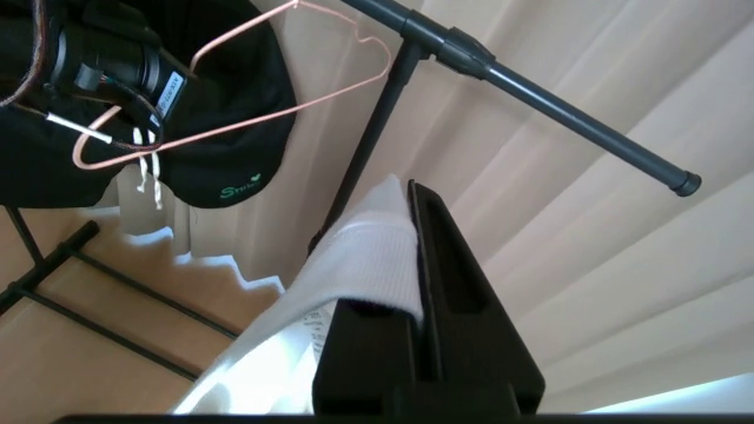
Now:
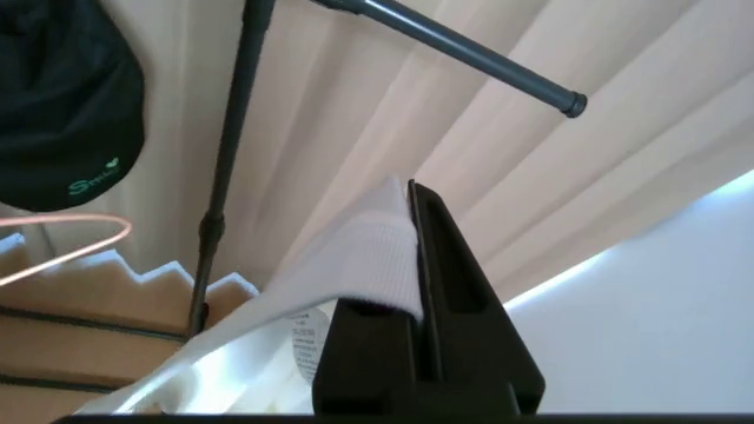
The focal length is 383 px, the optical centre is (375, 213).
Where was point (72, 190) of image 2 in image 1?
[222, 194]
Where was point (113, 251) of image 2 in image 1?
[231, 256]
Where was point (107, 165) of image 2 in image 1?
[252, 178]
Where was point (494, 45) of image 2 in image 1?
[613, 125]
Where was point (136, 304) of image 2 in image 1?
[235, 308]
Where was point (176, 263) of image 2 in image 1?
[277, 277]
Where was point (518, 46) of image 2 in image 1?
[640, 129]
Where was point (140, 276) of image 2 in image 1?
[246, 283]
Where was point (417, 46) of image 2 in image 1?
[532, 116]
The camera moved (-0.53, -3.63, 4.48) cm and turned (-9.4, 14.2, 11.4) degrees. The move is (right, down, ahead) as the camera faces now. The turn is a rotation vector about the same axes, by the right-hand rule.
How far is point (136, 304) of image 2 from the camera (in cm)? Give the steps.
In image 1: (235, 308)
Lens distortion: small
With the camera's turn undone = (235, 308) rotated by (9.4, -14.2, -11.4) degrees = (141, 289)
Disparity in y = 289 - 304 = -15 px
Pixels from centre = 289 - 213 = 76 px
Depth = (focal length * move down - pixels from centre * move ahead) / disparity = (383 * (-3.63) - 76 * 4.48) / (-15) = (-1390.29 - 340.48) / (-15) = -1730.77 / (-15) = 115.4 cm
